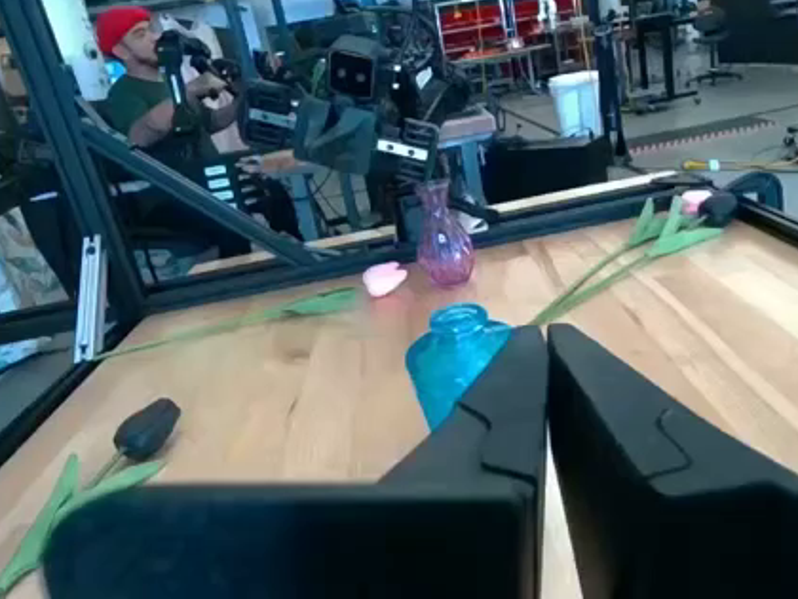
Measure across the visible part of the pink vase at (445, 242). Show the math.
Actual size ≈ 11.2 cm
Endpoints: (444, 179), (447, 286)
Size in pixels = √((447 - 444)² + (286 - 179)²) = 107 px
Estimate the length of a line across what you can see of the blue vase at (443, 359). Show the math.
Actual size ≈ 6.1 cm
Endpoints: (416, 394), (483, 309)
Size in pixels = √((483 - 416)² + (394 - 309)²) = 108 px
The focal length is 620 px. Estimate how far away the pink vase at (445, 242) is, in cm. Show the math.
Depth = focal length · actual size / size in pixels = 620 · 11.2 / 107 = 64.9 cm
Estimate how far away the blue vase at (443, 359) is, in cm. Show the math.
Depth = focal length · actual size / size in pixels = 620 · 6.1 / 108 = 35.0 cm
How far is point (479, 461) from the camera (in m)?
0.061
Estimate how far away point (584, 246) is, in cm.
71.2
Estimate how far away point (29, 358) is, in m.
0.689
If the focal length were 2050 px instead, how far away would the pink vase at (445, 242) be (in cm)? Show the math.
Depth = focal length · actual size / size in pixels = 2050 · 11.2 / 107 = 214.6 cm
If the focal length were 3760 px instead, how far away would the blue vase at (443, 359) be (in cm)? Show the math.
Depth = focal length · actual size / size in pixels = 3760 · 6.1 / 108 = 212.4 cm
